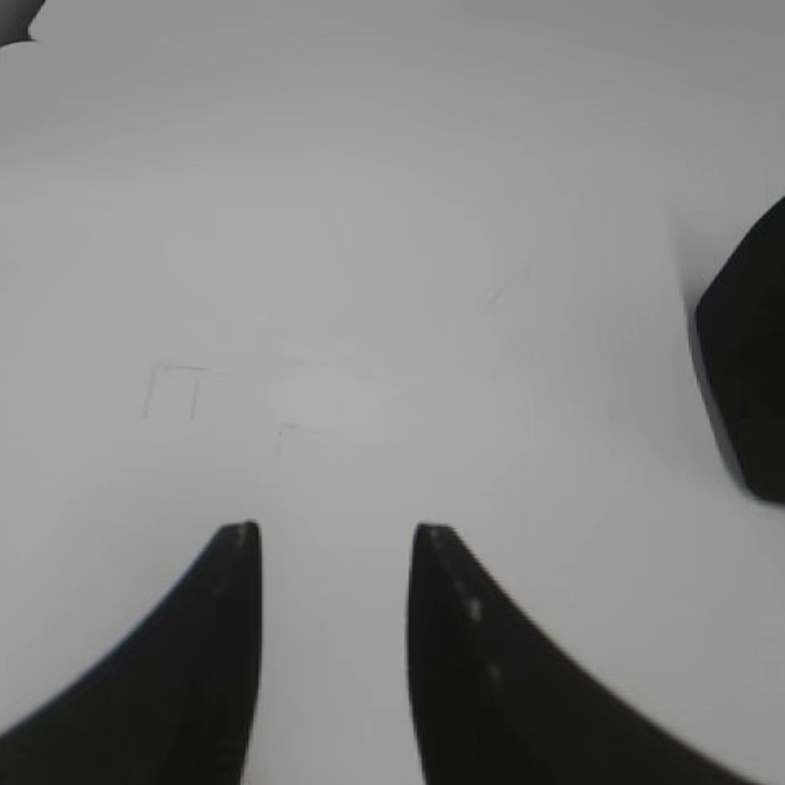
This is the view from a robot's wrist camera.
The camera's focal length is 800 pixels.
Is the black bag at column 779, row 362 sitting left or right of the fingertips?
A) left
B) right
B

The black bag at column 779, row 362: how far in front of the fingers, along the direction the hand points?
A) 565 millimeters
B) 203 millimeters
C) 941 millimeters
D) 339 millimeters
B

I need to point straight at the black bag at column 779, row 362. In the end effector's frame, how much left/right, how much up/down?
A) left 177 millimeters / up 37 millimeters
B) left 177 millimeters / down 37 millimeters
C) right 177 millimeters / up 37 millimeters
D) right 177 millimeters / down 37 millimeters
D

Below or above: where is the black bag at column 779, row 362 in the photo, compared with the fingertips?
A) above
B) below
A

